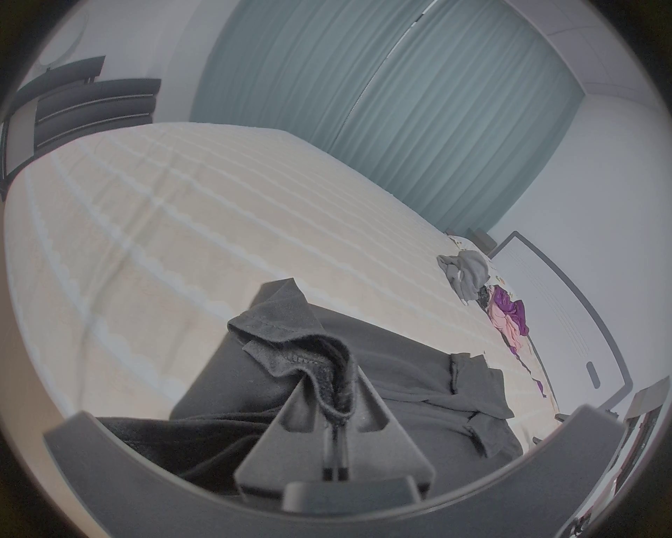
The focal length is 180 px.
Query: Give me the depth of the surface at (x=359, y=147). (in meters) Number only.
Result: 1.321
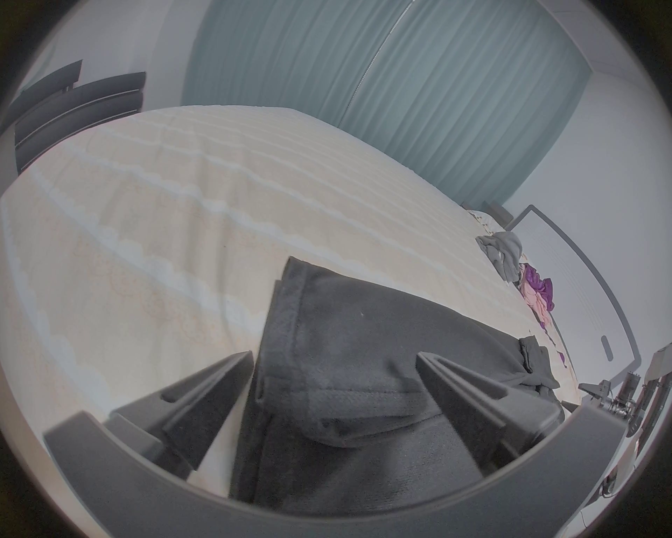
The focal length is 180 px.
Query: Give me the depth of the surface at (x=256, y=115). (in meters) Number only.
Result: 0.437
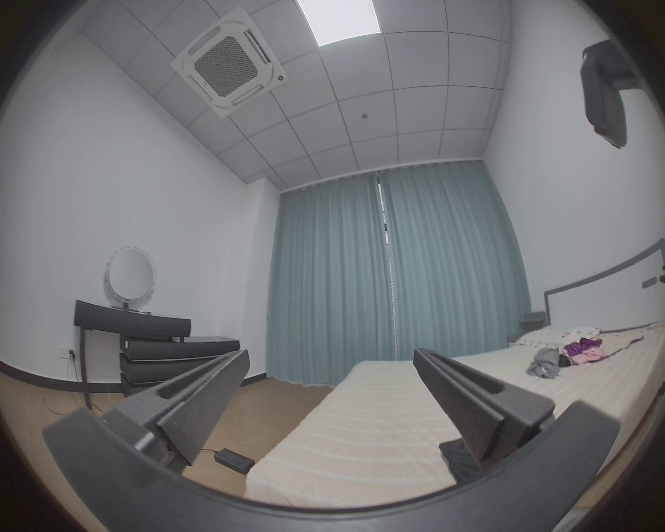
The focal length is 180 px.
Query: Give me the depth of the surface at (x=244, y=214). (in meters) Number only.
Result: 2.454
